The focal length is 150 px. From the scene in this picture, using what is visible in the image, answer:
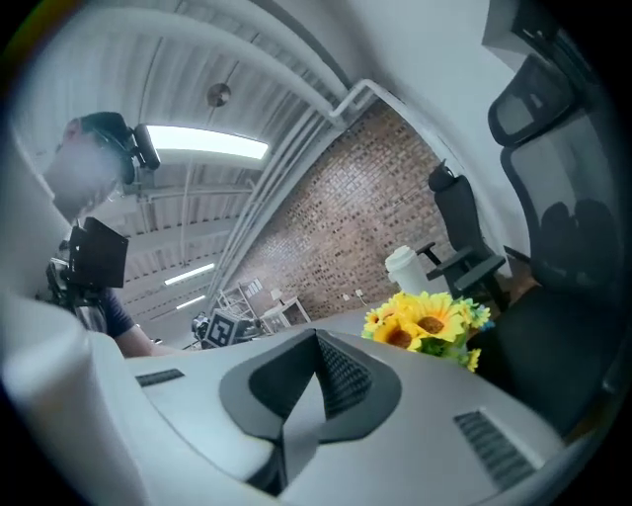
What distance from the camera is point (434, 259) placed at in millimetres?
1121

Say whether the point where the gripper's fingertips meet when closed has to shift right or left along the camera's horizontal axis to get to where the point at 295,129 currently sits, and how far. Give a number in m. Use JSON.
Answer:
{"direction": "left", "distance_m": 0.231}

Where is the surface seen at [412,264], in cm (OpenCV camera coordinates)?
(24.2, 3.2, 33.5)

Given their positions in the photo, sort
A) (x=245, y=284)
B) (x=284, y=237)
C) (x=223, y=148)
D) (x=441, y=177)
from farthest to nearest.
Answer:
(x=245, y=284)
(x=284, y=237)
(x=223, y=148)
(x=441, y=177)

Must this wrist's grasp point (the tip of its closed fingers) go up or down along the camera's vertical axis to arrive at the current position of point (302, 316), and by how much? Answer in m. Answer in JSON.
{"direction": "down", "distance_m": 1.316}

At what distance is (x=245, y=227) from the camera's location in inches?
111.61

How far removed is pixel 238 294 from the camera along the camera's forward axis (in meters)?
4.494

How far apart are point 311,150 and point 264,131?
71.9 cm

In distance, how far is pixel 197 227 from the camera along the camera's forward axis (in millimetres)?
2357

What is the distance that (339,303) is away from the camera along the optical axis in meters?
2.389

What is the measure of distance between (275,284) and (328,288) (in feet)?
4.558

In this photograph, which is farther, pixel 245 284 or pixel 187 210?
pixel 245 284

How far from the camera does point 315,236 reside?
2323 millimetres

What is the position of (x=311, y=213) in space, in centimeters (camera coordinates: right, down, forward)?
(-6.8, -58.3, 226.1)

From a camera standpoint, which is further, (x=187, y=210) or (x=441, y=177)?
(x=187, y=210)

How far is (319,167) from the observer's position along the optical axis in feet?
6.505

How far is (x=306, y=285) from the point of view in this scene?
2.699 m

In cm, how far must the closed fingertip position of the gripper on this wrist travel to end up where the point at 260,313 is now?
466.4

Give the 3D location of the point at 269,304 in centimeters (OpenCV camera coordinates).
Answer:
(-121.4, 138.3, 363.9)

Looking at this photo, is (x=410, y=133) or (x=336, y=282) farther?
(x=336, y=282)

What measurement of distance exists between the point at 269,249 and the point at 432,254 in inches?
110.13

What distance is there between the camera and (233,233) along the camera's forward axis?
9.336 ft

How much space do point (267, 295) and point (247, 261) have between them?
1.046m

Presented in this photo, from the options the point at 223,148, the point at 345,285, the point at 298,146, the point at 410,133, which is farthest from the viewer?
the point at 345,285

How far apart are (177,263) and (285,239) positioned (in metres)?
3.042

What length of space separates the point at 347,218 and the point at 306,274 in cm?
122.5

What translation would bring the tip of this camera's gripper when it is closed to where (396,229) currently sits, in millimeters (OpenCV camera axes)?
(973, -315, 1543)
